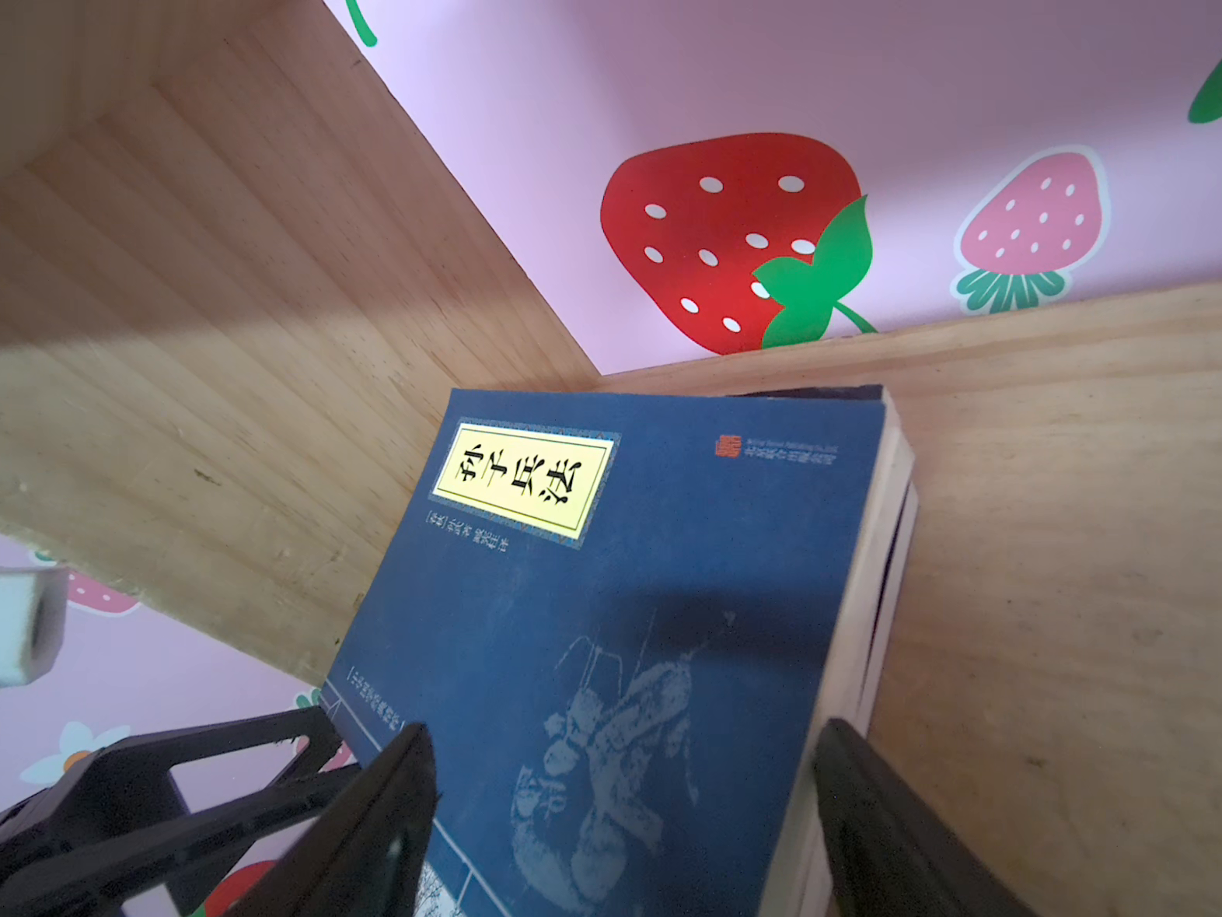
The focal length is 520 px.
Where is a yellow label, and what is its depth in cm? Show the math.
Pixel: (521, 474)
Edges: (507, 520), (535, 430)
Size in pixels = √((535 - 507)² + (520 - 430)²) = 94 px
Actual size ≈ 3.1 cm
Distance from the camera = focal length · actual size / size in pixels = 520 · 3.1 / 94 = 17.1 cm
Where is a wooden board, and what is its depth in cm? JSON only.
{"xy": [195, 319], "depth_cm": 17.5}
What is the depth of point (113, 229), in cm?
16.1
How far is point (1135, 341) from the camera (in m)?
0.149
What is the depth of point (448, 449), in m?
0.224
